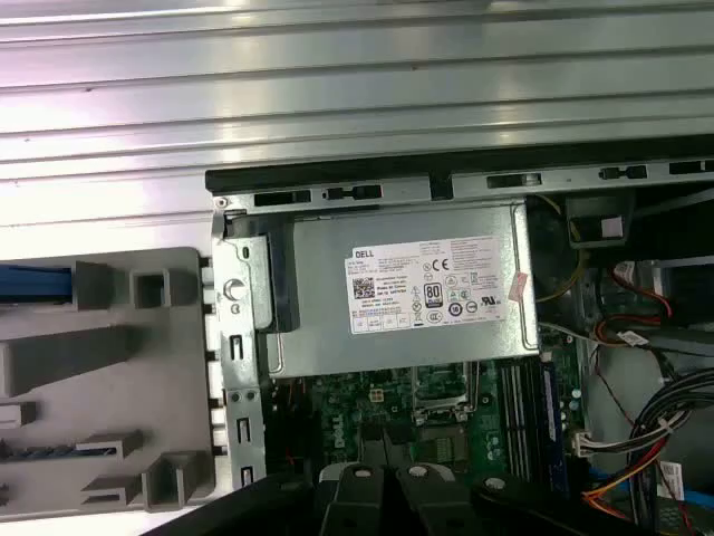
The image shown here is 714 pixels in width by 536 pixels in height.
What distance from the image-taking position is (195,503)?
36.4 centimetres

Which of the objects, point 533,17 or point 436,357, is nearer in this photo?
point 436,357

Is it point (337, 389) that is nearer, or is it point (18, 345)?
point (18, 345)

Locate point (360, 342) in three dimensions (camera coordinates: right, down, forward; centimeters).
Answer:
(0.3, 3.3, 21.9)

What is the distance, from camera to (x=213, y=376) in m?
0.37

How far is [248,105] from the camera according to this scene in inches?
14.97

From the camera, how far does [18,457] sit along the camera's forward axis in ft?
1.13

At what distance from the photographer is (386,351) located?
0.22m

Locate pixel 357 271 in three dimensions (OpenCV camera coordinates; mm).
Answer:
(1, -1, 220)

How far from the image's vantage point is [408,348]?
0.22 metres

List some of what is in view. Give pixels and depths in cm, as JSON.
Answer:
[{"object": "disk", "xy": [34, 285], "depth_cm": 29.2}, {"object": "power-supply box", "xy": [413, 285], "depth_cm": 22.0}, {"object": "fixture", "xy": [113, 370], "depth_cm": 36.2}]

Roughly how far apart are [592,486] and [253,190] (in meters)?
0.34

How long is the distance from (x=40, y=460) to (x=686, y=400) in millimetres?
473

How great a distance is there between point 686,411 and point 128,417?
422 mm

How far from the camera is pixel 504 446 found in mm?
359

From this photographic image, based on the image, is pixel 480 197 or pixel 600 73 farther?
pixel 600 73

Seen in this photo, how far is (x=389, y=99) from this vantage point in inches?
15.09

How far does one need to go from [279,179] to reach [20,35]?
0.35m
